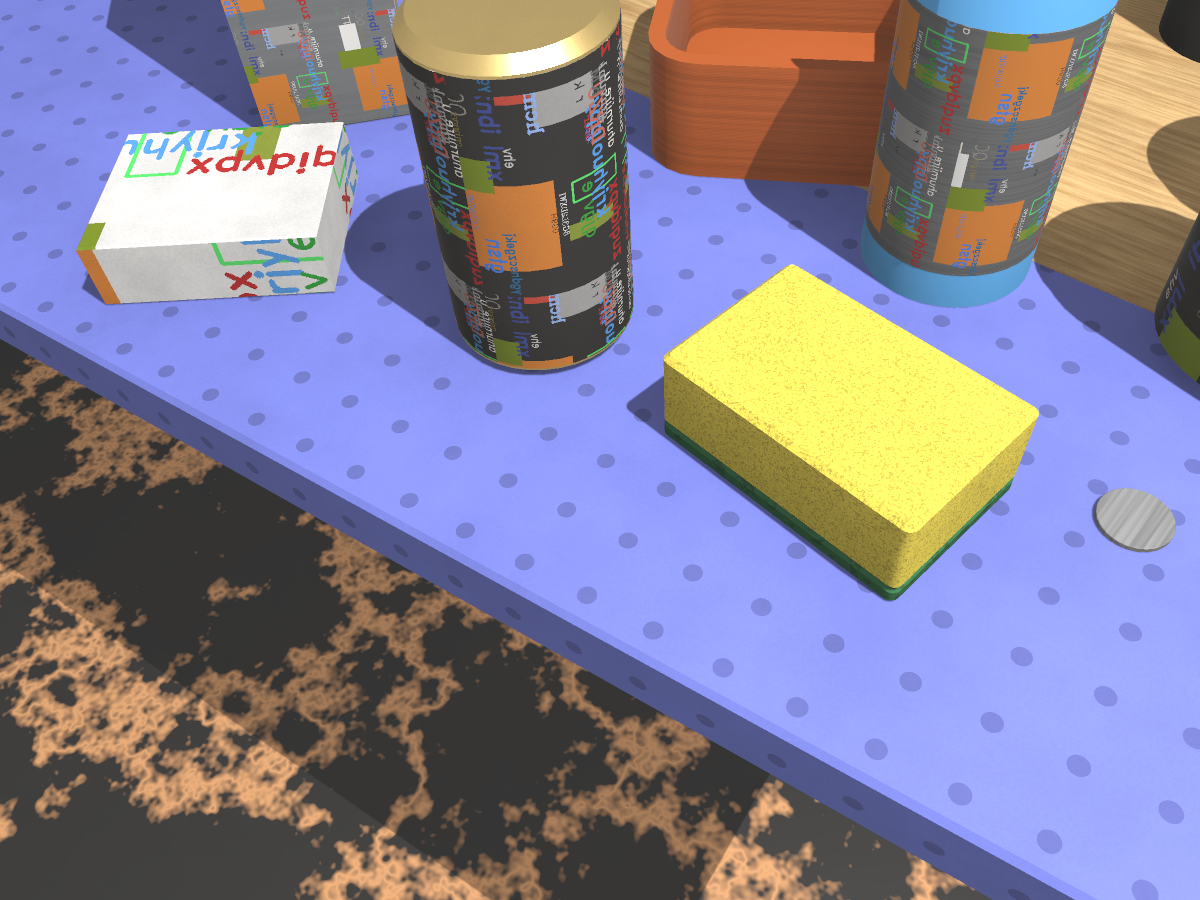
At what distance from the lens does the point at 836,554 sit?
31.8cm

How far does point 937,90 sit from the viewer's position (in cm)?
32.9

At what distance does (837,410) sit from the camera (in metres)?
0.310

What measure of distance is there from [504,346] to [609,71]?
0.103 meters

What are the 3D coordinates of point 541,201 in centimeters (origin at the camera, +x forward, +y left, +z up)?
(31.9, 1.7, 7.4)

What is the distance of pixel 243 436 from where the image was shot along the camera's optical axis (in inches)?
14.49

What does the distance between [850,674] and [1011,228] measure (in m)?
0.167

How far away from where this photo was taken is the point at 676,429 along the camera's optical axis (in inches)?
13.80

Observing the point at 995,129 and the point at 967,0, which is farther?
the point at 995,129

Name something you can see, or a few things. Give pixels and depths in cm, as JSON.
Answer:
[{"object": "can", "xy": [524, 170], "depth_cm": 31.0}, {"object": "box", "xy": [223, 214], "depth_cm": 40.1}]

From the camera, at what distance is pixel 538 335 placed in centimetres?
36.1

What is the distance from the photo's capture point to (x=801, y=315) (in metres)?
0.336

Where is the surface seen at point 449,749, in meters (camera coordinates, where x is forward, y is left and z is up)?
(0.983, 0.139, -0.276)

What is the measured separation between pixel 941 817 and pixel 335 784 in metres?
0.797

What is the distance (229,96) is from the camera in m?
0.505

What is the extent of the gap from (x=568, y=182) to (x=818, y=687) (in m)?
0.163

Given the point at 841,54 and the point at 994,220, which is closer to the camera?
the point at 994,220
